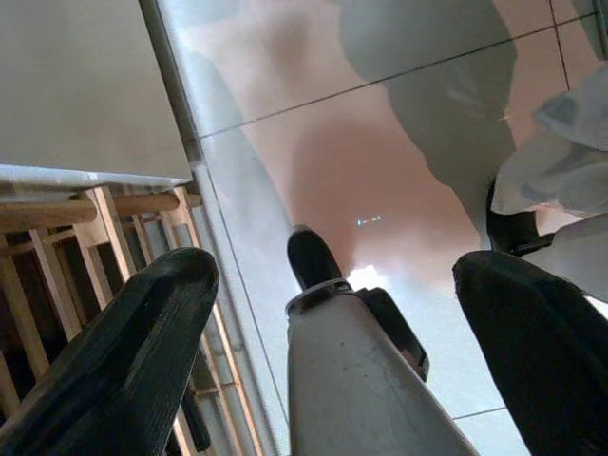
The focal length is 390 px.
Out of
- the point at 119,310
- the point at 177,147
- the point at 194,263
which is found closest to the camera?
the point at 119,310

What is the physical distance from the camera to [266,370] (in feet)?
2.162

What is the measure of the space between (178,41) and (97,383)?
2.180 feet

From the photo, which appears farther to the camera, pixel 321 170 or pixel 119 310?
pixel 321 170

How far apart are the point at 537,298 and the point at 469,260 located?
26 millimetres

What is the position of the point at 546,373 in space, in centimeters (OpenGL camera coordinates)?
(4.5, -2.8, -7.1)

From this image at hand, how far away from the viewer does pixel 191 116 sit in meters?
0.624

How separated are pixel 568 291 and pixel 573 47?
0.683 m

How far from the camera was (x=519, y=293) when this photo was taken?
7.8 centimetres

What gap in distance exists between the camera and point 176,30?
607 millimetres

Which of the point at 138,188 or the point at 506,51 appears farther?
the point at 506,51

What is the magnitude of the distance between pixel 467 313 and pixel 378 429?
0.183ft

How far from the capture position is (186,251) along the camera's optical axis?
0.098 m

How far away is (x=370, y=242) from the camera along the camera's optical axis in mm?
631

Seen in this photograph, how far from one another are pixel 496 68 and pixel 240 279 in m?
0.535

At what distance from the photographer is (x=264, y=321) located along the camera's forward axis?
65.8cm

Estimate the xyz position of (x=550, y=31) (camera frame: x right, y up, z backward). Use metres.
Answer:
(0.371, 0.300, -0.578)

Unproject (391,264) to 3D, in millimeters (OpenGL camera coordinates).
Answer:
(139, -61, -635)

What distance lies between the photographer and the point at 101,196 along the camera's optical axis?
0.344 meters

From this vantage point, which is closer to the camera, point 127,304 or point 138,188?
point 127,304

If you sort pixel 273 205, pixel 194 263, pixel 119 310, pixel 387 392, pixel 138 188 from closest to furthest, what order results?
pixel 119 310 < pixel 194 263 < pixel 387 392 < pixel 138 188 < pixel 273 205

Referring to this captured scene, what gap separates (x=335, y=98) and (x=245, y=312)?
388mm

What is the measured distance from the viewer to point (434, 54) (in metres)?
0.585
